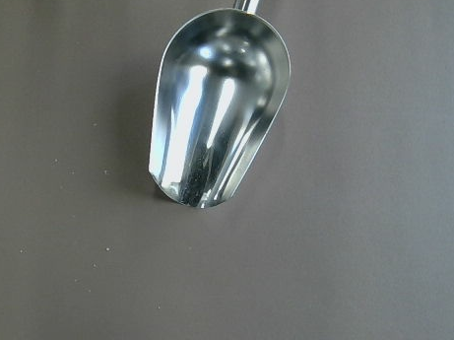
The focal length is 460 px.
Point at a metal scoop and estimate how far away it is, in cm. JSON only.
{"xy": [224, 68], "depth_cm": 35.8}
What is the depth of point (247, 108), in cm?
35.2
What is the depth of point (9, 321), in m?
0.356
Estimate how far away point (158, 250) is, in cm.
35.9
